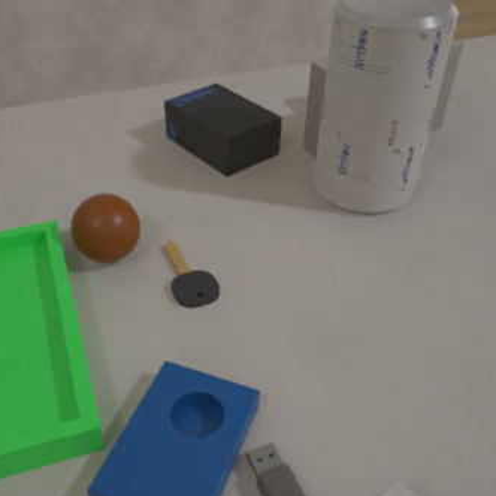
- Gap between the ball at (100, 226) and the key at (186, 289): 17 millimeters
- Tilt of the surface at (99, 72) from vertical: 0°
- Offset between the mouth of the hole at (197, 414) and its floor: 10 millimeters
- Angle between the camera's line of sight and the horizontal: 39°
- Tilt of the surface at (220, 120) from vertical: 90°
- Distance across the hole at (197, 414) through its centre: 23 millimeters
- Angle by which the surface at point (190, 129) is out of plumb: 0°
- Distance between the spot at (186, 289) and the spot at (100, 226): 57 millimeters
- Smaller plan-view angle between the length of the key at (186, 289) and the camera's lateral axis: 65°
